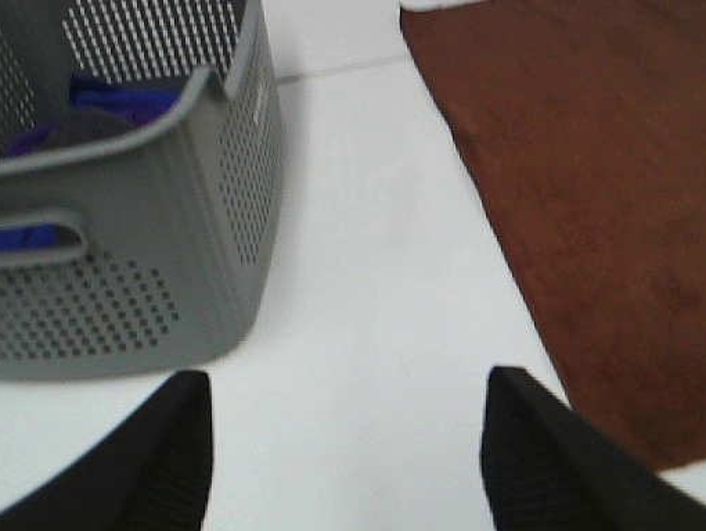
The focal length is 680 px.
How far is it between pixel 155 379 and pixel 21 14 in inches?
14.80

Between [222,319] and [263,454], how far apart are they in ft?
0.302

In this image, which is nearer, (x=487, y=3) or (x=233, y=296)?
(x=233, y=296)

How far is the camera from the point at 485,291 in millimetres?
500

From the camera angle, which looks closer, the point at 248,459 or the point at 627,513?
the point at 627,513

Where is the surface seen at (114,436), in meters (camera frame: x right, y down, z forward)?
(-0.032, 0.023, 0.093)

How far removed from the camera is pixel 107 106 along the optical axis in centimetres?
66.8

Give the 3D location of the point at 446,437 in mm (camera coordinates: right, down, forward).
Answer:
(57, 105, 425)

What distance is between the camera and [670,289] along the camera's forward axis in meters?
0.482

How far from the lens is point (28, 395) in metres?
0.481

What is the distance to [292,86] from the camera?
721mm

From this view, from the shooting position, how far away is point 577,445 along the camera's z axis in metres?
0.091

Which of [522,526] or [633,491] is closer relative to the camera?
[633,491]

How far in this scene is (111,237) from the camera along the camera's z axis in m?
0.383

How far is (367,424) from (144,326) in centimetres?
15.5

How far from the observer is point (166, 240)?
0.394 metres

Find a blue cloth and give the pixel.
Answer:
[97, 103]

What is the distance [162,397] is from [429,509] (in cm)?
32.3
